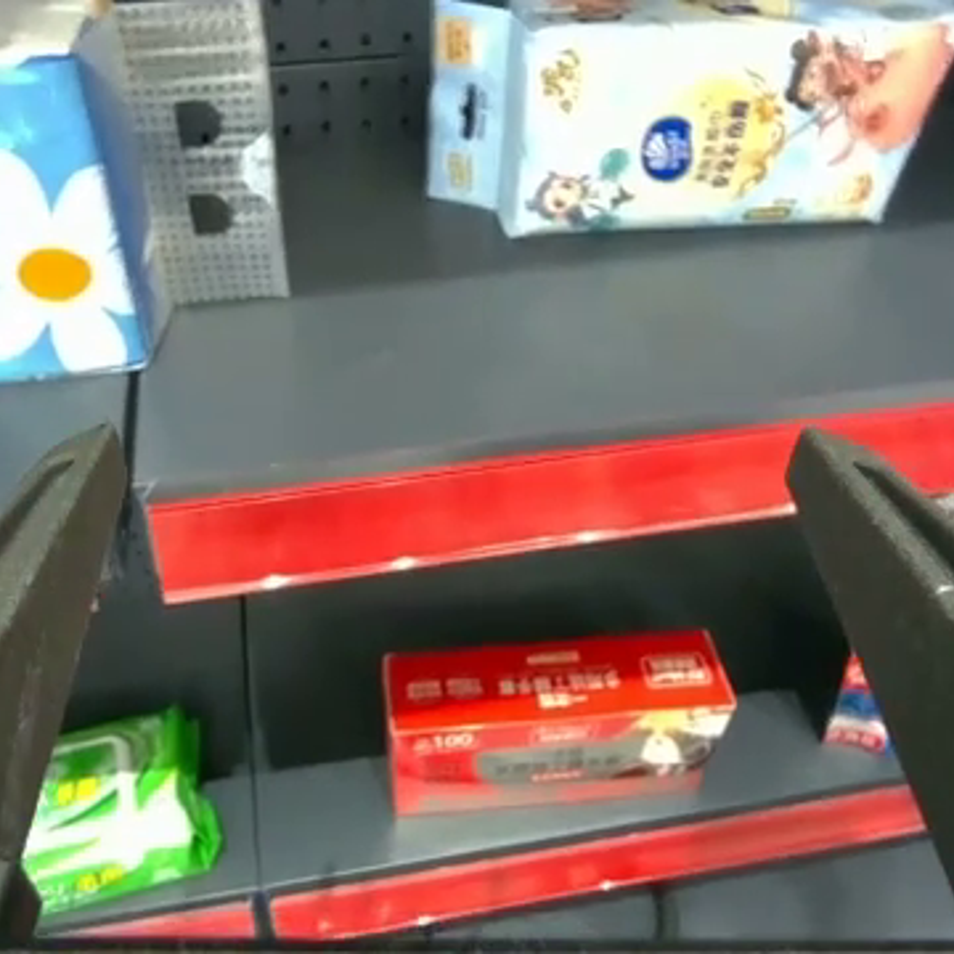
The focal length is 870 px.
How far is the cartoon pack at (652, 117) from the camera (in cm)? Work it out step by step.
True size ≈ 24.5 cm
Edge pixels: (433, 117), (923, 117)
Size in pixels = 923 − 433 = 490 px
Depth = focal length × true size ÷ size in pixels = 870 × 24.5 ÷ 490 = 43.5 cm
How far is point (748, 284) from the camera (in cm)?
42.5
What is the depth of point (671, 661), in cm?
61.7
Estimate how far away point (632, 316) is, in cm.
40.7
